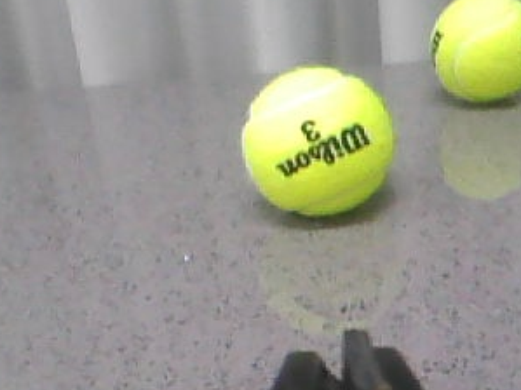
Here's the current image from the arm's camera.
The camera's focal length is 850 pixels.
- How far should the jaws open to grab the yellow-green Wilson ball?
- 0.066 m
